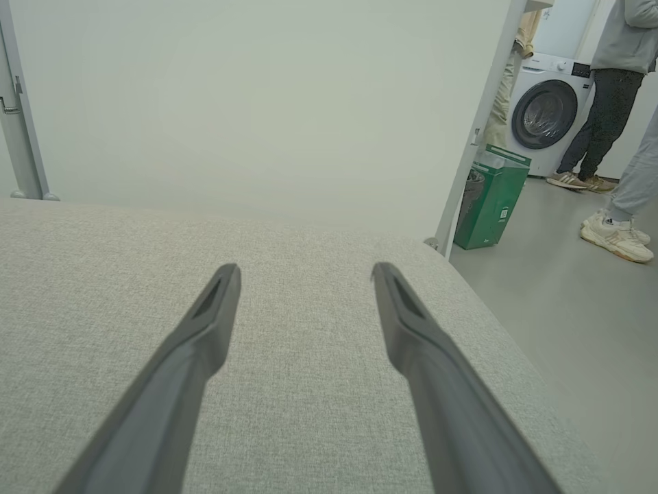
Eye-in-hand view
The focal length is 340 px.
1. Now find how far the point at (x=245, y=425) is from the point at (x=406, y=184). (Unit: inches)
Approx. 25.5 in.
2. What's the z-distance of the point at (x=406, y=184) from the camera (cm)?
Approx. 76.4 cm.
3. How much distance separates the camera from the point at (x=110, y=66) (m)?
Approx. 0.602 m.
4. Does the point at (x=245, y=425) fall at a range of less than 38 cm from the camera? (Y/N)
Y.
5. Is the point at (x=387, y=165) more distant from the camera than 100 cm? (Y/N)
N.
